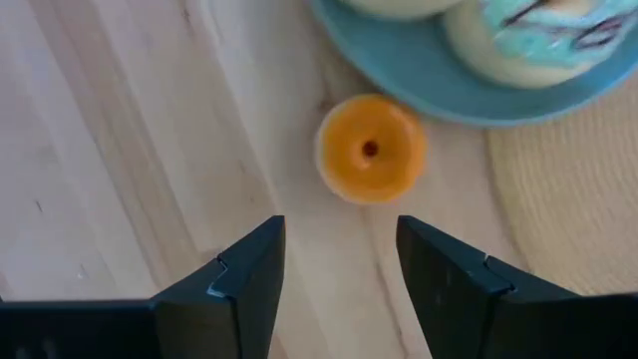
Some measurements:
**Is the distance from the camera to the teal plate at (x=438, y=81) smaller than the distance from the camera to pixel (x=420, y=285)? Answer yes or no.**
No.

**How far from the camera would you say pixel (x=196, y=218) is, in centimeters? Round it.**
16cm.

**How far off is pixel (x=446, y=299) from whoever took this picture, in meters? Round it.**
0.08m.

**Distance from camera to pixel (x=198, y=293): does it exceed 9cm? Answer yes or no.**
No.

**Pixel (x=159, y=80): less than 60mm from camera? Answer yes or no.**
No.

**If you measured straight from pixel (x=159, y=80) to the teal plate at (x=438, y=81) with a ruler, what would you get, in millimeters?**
131mm.

